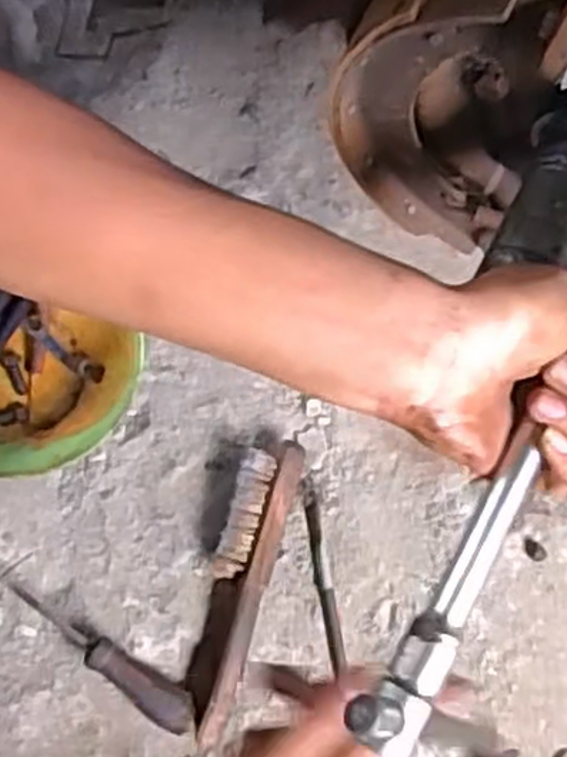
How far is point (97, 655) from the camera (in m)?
0.726
